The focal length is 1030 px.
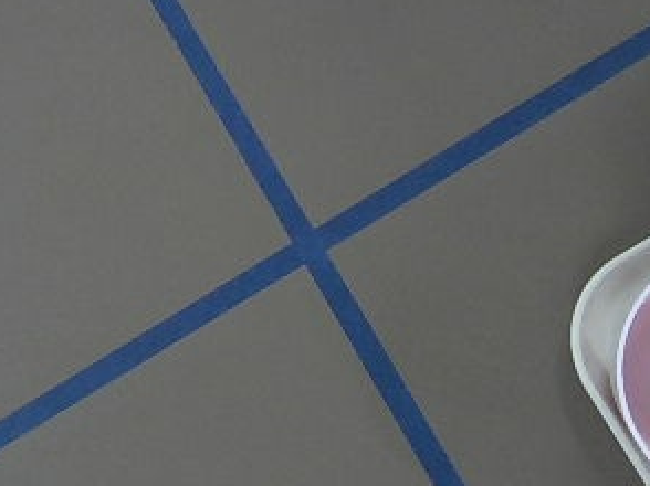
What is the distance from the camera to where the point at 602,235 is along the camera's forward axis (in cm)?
39.5

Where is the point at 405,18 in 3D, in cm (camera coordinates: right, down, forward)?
(3.3, -9.2, 41.4)

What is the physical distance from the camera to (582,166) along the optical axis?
399mm

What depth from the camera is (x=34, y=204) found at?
42.3cm

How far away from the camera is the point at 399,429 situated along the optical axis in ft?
1.295

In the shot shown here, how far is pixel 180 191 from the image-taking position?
0.416 metres

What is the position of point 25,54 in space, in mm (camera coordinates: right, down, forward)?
(-128, -80, 431)

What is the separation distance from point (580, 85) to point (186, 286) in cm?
17.5

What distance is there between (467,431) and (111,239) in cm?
15.9

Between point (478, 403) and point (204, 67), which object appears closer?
point (478, 403)

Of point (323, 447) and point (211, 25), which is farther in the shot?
point (211, 25)

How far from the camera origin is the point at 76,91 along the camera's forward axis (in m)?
0.427

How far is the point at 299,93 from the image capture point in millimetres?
416

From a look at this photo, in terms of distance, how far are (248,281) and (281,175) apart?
4.4cm

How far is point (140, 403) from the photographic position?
40.8cm

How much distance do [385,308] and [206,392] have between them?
0.077 meters

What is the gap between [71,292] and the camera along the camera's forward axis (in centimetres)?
41.6

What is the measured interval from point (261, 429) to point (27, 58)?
18.4 centimetres

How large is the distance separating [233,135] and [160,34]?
0.055m

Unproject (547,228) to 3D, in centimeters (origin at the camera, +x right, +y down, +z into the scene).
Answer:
(8.5, -0.6, 39.8)

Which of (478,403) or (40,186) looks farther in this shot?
(40,186)
